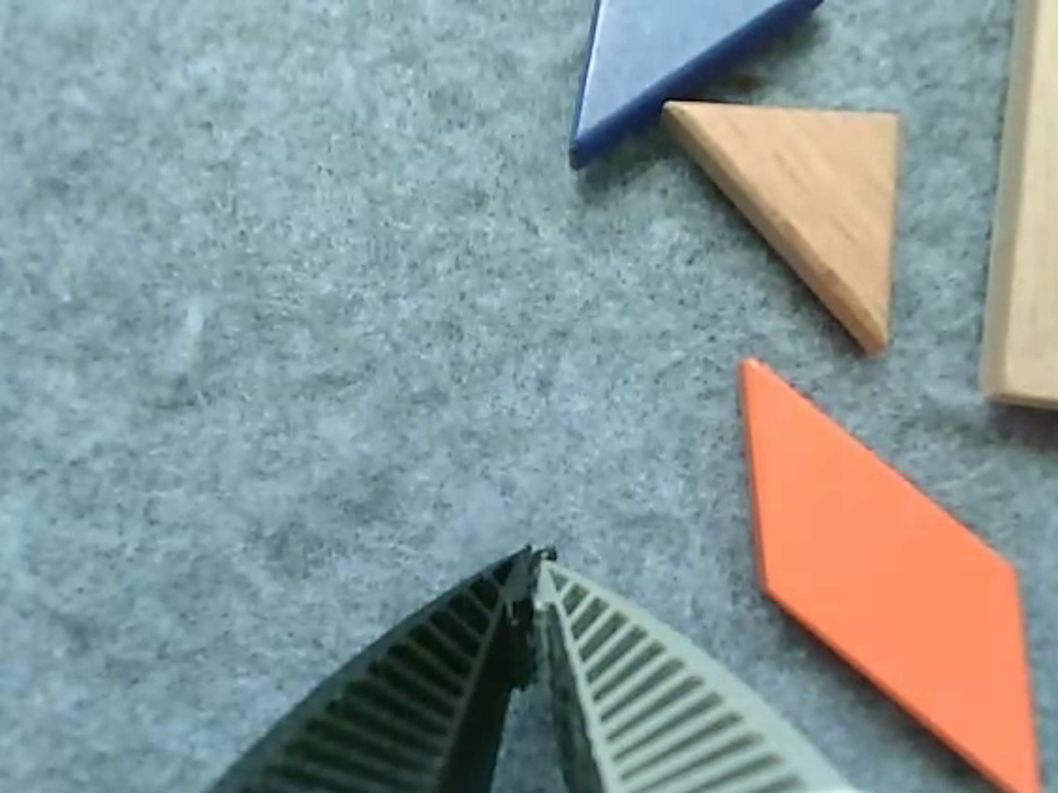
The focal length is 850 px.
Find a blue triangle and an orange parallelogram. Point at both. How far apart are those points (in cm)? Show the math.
Blue triangle: at (653, 47), depth ≈ 12.5 cm
Orange parallelogram: at (861, 555), depth ≈ 12.1 cm
Difference across the image ≈ 8.0 cm
Depth difference = 12.5 − 12.1 = 0.4 cm
Distance = √(difference across the image² + depth difference²) = √(8.0² + 0.4²) = 8.0 cm
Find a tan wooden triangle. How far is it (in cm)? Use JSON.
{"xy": [807, 173], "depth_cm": 12.4}
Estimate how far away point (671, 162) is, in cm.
13.4
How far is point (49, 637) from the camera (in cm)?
13.5
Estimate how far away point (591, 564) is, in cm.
13.1
